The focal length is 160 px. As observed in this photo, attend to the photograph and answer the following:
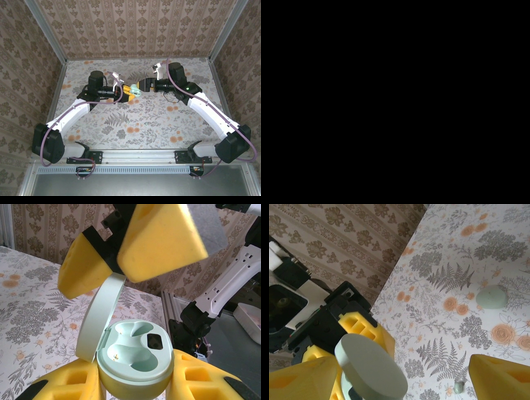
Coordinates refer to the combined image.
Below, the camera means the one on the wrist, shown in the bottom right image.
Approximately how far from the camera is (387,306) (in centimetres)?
63.7

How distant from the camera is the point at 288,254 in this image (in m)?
0.136

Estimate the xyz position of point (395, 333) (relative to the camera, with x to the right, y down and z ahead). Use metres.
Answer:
(-0.019, 0.110, 0.546)

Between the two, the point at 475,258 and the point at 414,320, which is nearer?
the point at 475,258

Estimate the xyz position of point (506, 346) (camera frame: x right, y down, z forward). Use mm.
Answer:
(205, 87, 305)

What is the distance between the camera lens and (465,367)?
13.59 inches

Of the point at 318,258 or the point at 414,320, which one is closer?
the point at 414,320

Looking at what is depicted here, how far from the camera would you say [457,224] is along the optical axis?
1.729 feet

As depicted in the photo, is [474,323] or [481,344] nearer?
[481,344]

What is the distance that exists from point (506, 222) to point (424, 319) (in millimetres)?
330

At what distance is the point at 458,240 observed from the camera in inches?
19.57

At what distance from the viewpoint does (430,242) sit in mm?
594

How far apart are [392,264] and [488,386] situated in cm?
75.3

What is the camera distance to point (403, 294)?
1.954 ft

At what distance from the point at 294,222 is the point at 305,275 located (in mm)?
553

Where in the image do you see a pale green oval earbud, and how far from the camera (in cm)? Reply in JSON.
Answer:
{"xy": [491, 297], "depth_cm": 33.3}

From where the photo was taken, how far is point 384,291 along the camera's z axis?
0.699 metres

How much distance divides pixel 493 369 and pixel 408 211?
802mm
